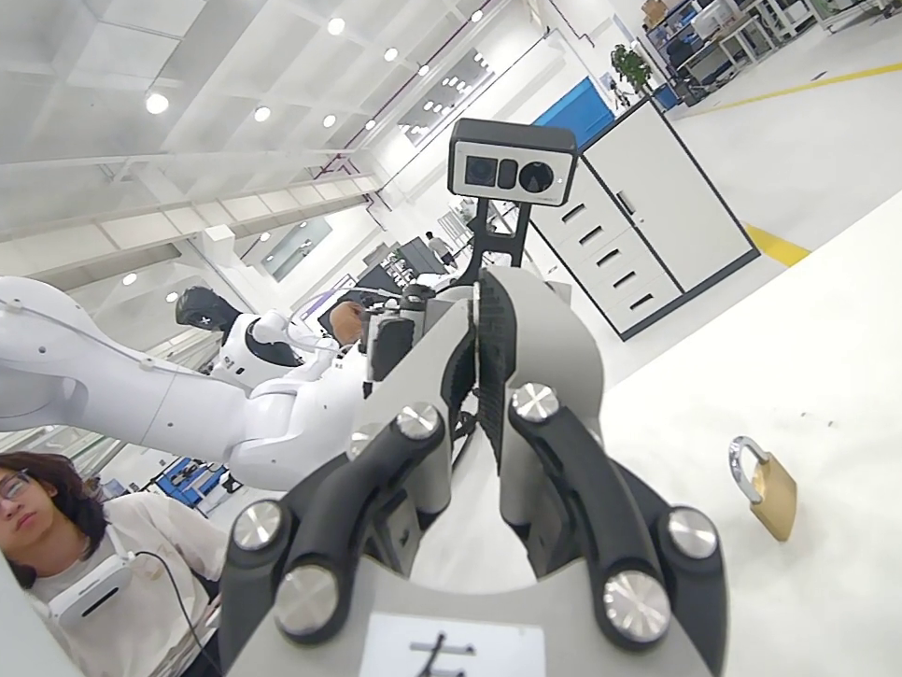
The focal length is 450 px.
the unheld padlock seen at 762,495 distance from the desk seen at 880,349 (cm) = 16
